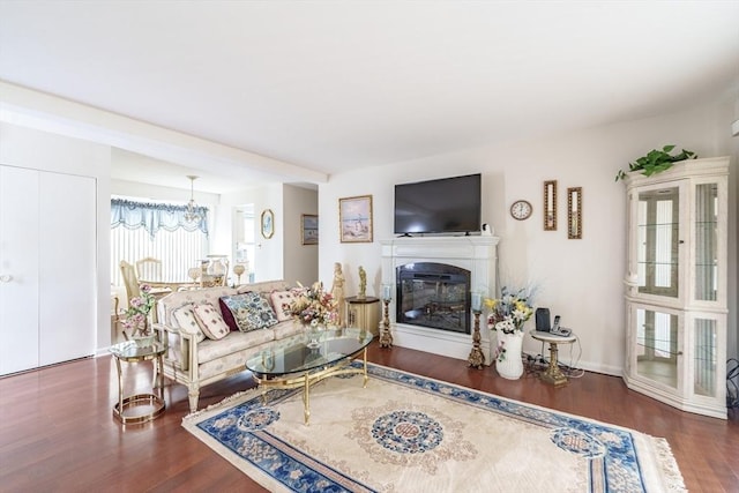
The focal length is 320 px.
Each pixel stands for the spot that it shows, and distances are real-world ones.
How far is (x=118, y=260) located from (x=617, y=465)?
7.60 m

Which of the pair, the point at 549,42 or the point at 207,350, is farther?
the point at 207,350

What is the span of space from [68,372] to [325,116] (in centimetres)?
373

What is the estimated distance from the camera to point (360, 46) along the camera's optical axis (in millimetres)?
1915

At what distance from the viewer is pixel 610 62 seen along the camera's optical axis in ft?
6.88

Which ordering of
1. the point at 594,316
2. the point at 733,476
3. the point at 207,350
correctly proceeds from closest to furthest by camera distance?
1. the point at 733,476
2. the point at 207,350
3. the point at 594,316

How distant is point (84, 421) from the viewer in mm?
2404

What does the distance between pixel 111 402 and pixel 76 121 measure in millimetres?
2351

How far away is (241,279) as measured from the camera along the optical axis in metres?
7.09

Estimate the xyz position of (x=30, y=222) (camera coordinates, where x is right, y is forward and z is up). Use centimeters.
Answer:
(-362, 344, 26)

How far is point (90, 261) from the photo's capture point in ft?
12.7

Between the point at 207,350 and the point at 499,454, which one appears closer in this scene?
the point at 499,454

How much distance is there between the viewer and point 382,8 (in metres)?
1.61

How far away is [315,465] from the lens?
1910mm

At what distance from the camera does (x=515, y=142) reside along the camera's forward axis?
3.69 m

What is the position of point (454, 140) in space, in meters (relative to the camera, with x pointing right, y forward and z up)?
(0.97, 3.68, 1.21)

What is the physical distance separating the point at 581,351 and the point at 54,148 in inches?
242

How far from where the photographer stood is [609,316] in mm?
3242

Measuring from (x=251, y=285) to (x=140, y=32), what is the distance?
250 centimetres

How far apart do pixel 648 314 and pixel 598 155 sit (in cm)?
159

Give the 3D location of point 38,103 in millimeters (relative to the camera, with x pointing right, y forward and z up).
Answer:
(-2520, 2453, 1091)

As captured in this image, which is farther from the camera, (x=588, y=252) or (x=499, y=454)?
(x=588, y=252)

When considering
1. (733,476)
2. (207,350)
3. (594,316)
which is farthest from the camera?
(594,316)
